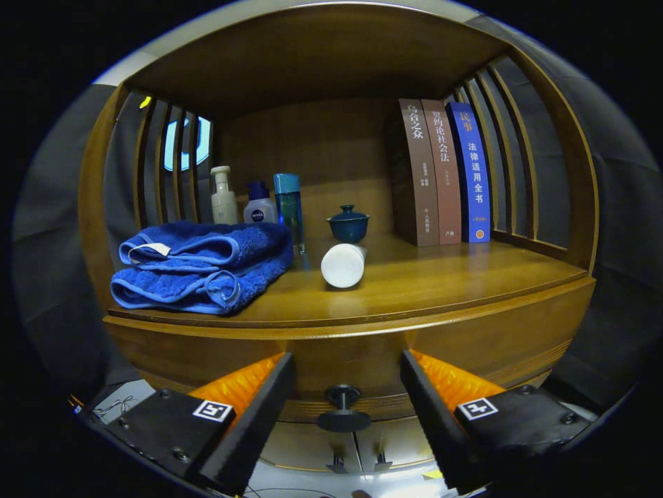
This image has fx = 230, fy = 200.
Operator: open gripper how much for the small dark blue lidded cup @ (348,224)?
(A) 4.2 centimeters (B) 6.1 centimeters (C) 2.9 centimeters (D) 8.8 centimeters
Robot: B
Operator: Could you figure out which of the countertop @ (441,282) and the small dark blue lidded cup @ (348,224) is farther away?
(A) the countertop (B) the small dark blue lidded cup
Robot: B
